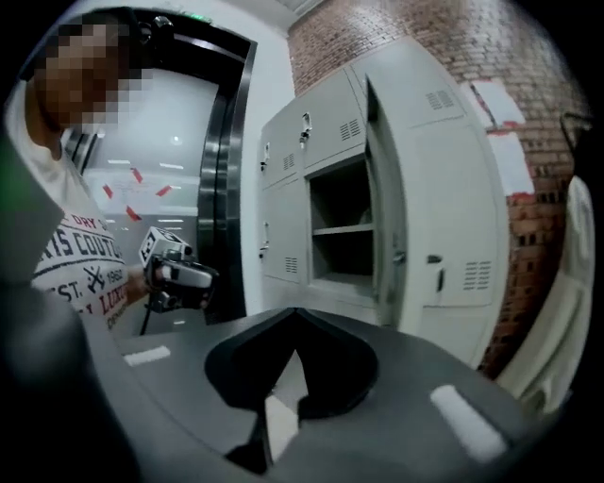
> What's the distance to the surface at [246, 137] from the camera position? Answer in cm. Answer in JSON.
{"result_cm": 72.1}
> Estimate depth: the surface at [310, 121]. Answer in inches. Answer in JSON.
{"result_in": 20.2}
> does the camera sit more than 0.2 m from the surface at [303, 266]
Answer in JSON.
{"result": true}
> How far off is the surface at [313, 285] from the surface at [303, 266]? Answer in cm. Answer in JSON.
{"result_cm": 8.2}
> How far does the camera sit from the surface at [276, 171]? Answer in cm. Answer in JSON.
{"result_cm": 66.0}
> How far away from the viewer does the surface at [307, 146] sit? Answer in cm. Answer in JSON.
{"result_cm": 52.8}
